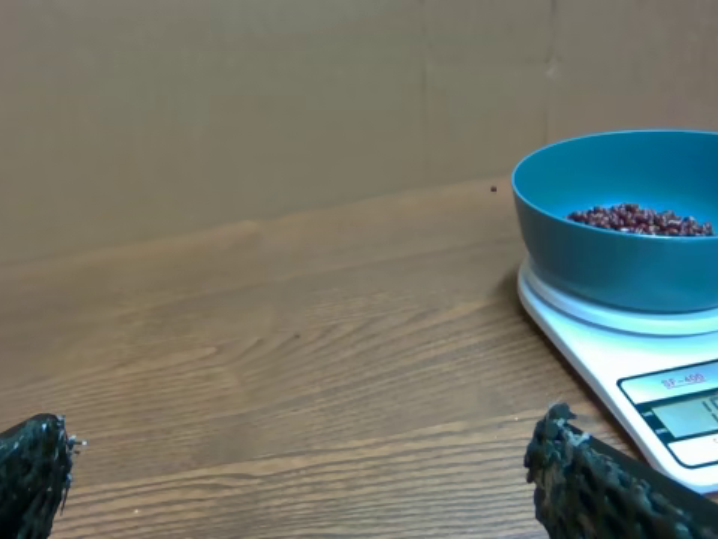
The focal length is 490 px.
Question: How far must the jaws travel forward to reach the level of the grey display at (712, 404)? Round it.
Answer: 13 centimeters

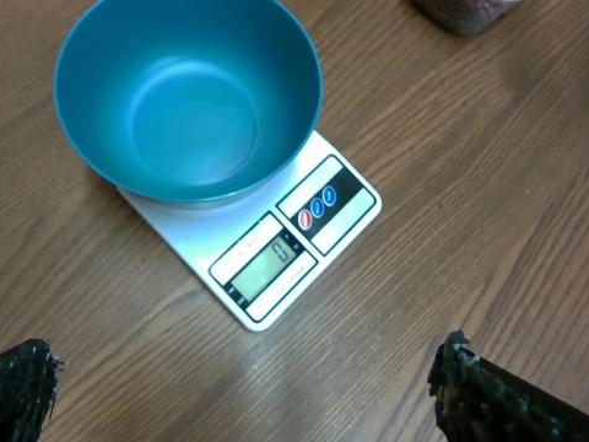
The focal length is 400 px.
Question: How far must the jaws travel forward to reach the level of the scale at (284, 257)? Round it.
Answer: 19 centimeters

